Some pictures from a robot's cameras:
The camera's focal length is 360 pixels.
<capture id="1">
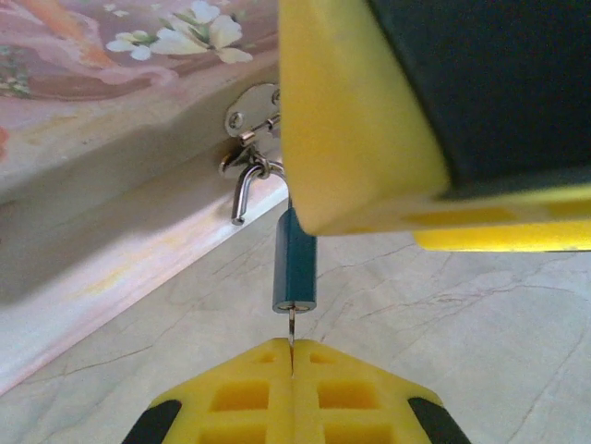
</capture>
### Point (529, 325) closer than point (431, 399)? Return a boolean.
false

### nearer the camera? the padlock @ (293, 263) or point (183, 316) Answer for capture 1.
It's the padlock @ (293, 263).

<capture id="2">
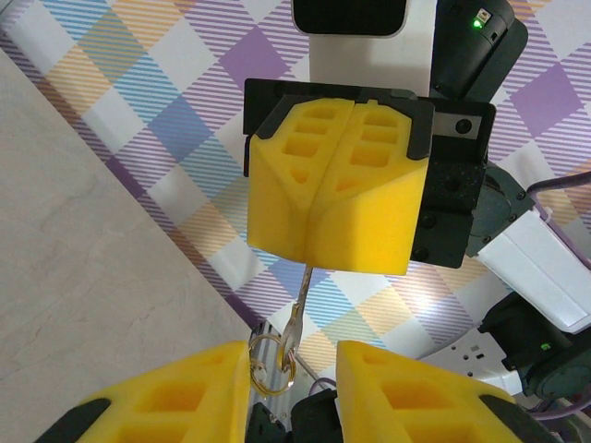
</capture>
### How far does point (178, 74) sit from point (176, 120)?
Just about 0.077 metres.

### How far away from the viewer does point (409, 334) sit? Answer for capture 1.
0.152 metres.

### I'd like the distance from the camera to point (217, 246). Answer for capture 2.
0.719 metres, roughly.

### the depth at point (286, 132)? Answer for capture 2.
About 0.108 metres.

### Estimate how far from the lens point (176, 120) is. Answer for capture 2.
Estimated at 0.653 metres.

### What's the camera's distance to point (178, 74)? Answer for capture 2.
I'd say 0.630 metres.

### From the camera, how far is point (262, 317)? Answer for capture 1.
Close to 0.148 metres.

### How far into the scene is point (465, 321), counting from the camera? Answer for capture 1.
0.159 metres, roughly.

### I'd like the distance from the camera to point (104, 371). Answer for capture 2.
About 0.377 metres.

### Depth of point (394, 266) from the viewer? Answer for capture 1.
Roughly 0.169 metres from the viewpoint.

